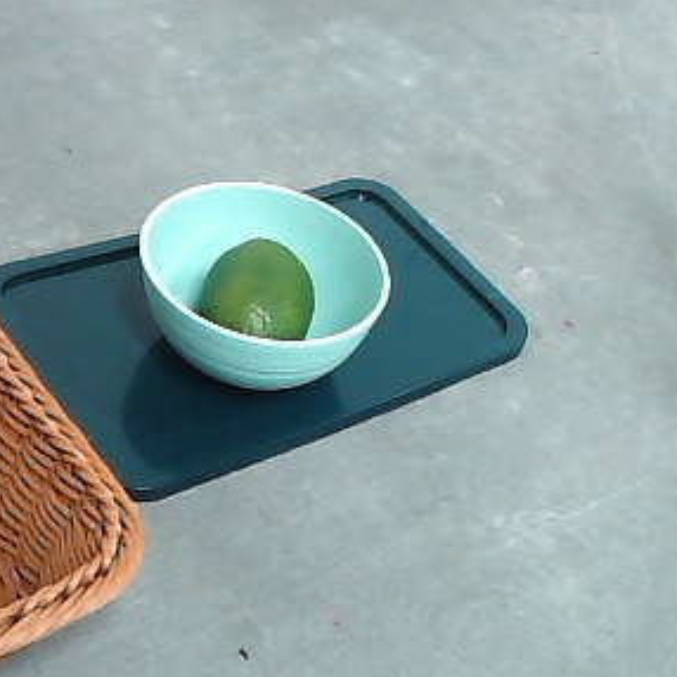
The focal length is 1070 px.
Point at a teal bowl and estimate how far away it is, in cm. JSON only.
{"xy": [197, 223], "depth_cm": 53.3}
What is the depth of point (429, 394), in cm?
55.3
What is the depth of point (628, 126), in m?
0.77
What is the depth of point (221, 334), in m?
0.48
